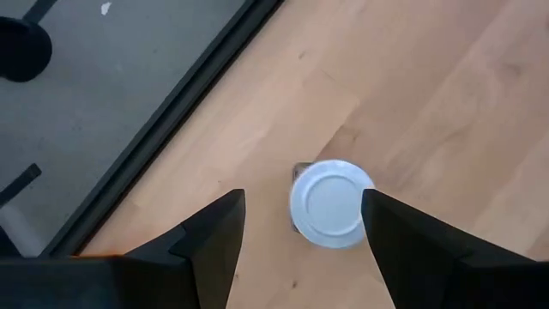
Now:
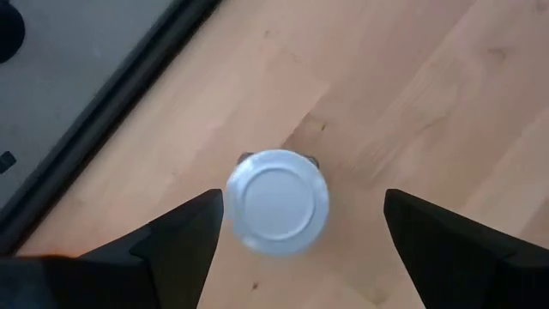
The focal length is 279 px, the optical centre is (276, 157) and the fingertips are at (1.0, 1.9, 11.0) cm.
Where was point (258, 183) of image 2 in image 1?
[319, 188]
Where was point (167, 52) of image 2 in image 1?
[215, 75]
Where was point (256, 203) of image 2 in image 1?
[318, 205]
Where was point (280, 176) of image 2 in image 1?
[337, 182]
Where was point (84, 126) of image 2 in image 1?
[144, 139]
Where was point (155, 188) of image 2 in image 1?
[202, 194]
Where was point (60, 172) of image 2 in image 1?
[122, 180]
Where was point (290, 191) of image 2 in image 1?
[345, 195]
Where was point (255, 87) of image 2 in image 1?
[293, 101]
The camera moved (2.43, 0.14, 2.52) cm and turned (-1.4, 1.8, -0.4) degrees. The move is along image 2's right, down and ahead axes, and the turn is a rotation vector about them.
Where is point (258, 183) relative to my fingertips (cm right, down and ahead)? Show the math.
In image 1: (319, 188)
Lens distortion: small
Without the rotation = (319, 188) rotated by (1.4, -1.8, 0.4) degrees = (310, 181)
Shift in x = 310 - 258 = 52 px
Pixels from centre = 310 - 276 = 34 px
Depth = (focal length * move right - pixels from centre * move ahead) / shift = (279 * 2.43 - 34 * 2.52) / 52 = (677.97 - 85.68) / 52 = 592.29 / 52 = 11.4 cm
Right of the camera = (x - centre x) * depth / focal length = (258 - 276) * 11.4 / 279 = -0.7 cm
Down from the camera = (y - centre y) * depth / focal length = (183 - 157) * 11.4 / 279 = 1.1 cm
Offset = (right, down, depth) - fingertips = (-0.7, 1.1, 11.4) - (1.0, 1.9, 11.0) = (-1.7, -0.8, 0.4) cm
Would closing now pinch that exact spot? maybe
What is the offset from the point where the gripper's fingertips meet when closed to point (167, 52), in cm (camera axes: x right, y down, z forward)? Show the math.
In image 1: (215, 75)
Lens distortion: small
Without the rotation = (215, 75) rotated by (1.4, -1.8, 0.4) degrees = (206, 66)
Shift in x = 206 - 167 = 39 px
Pixels from centre = 206 - 276 = -70 px
Depth = (focal length * move right - pixels from centre * move ahead) / shift = (279 * 2.43 - (-70) * 2.52) / 39 = (677.97 - (-176.4)) / 39 = 854.37 / 39 = 21.9 cm
Right of the camera = (x - centre x) * depth / focal length = (167 - 276) * 21.9 / 279 = -8.6 cm
Down from the camera = (y - centre y) * depth / focal length = (52 - 157) * 21.9 / 279 = -8.2 cm
Offset = (right, down, depth) - fingertips = (-8.6, -8.2, 21.9) - (1.0, 1.9, 11.0) = (-9.6, -10.1, 10.9) cm
Would closing now pinch that exact spot? no
